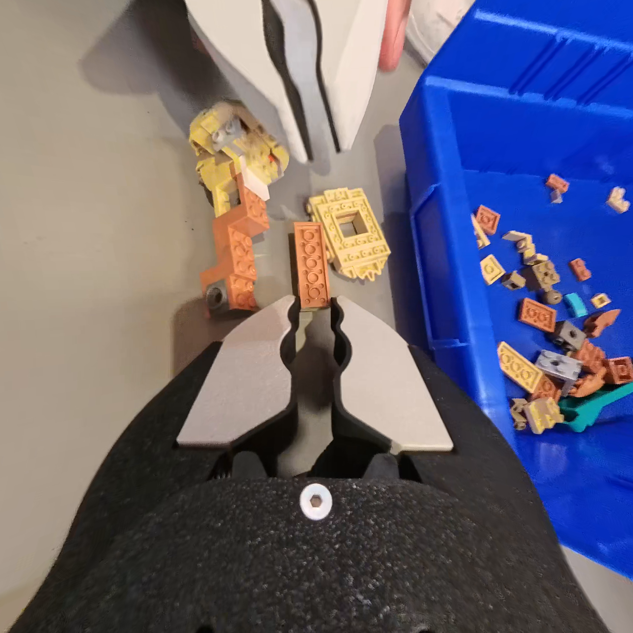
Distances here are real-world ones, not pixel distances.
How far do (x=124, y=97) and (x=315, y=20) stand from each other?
14.4 cm

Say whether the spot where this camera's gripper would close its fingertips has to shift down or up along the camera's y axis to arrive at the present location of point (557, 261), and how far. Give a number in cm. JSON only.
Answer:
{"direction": "up", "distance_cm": 3.2}

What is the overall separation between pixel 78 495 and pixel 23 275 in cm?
10.7

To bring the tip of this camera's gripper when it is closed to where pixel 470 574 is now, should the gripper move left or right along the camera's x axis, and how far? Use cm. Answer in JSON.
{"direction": "right", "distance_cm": 2.5}

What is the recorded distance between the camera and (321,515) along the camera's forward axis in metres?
0.049

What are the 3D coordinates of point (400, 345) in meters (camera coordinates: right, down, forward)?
(0.030, 0.010, 0.095)

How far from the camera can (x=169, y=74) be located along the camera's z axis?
0.168 meters

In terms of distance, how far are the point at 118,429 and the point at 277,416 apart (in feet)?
0.339

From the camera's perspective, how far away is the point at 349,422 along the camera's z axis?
0.069m

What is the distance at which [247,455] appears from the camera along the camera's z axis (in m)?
0.060

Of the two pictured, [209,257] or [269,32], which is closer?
[269,32]

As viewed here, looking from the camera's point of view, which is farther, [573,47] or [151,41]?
[151,41]

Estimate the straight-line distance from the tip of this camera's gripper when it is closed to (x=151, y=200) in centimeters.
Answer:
10.9

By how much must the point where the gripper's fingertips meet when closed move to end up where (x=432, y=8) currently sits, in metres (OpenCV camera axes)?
(0.094, -0.241, 0.071)

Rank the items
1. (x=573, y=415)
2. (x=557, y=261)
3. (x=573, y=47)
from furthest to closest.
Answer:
(x=557, y=261) > (x=573, y=415) > (x=573, y=47)

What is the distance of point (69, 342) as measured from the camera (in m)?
0.128

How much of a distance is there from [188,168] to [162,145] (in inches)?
0.81

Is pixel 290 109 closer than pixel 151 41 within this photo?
Yes

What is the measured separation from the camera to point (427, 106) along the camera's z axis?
13.6 cm

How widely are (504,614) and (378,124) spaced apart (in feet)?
0.784

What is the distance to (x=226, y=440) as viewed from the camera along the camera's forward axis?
64 mm

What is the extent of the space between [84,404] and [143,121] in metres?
0.161

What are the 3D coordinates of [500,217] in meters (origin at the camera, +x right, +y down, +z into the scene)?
(0.134, -0.072, 0.193)

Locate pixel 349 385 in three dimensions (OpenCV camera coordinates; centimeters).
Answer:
(1.0, 2.1, 7.9)

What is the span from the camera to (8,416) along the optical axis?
118 mm

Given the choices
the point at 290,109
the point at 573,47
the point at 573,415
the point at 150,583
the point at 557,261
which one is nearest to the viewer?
the point at 150,583

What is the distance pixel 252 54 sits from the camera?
0.281 feet
